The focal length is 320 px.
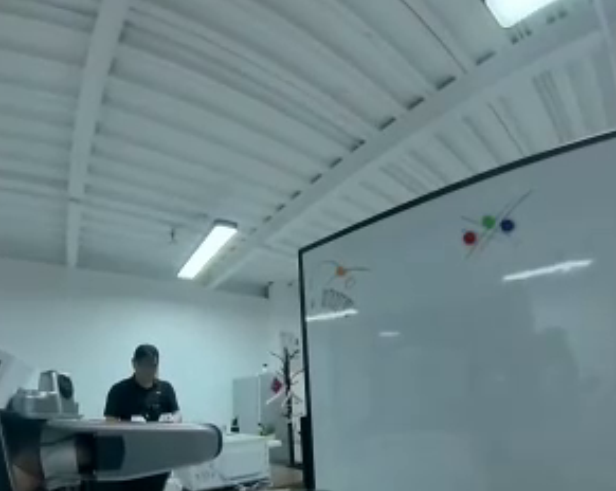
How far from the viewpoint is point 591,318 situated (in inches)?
20.12

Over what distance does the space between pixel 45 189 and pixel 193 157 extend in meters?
1.373

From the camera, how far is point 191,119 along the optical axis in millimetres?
2088

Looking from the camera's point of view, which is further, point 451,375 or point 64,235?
point 64,235

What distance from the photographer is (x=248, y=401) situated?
3425mm

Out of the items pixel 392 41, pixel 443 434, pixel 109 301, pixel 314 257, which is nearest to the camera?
pixel 443 434

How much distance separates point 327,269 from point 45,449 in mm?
934

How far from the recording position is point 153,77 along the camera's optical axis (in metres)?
1.762

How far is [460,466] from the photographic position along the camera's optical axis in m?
0.565

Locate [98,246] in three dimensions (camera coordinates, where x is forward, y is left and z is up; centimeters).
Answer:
(333.9, 238.5, 8.5)

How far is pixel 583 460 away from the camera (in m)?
0.412

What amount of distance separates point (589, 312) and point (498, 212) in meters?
0.309

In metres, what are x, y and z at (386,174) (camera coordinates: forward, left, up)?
(2.720, -0.653, 0.611)

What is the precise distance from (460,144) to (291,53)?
1424mm

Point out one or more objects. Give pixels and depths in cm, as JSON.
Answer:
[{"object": "magnets", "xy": [490, 231], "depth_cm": 72.3}]

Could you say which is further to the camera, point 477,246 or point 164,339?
point 164,339

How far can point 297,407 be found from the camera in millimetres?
3466

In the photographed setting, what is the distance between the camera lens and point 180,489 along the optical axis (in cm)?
129.4
